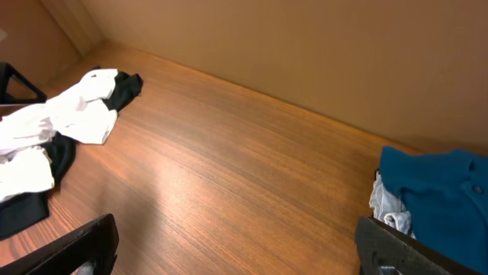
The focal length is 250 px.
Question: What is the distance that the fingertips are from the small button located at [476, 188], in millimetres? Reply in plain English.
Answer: approx 377 mm

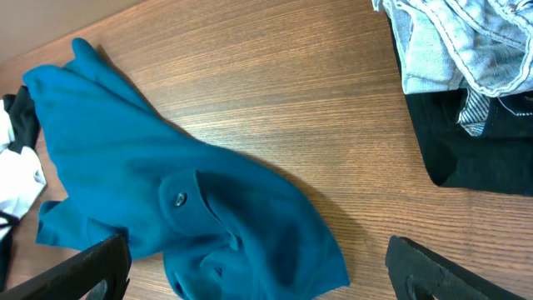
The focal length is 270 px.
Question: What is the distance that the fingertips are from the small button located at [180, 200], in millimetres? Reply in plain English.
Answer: approx 129 mm

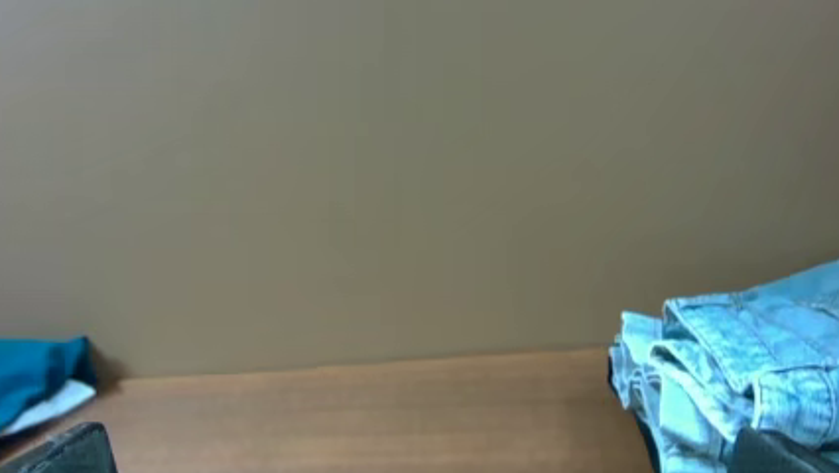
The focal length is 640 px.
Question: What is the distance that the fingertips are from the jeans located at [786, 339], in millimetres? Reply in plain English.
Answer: approx 413 mm

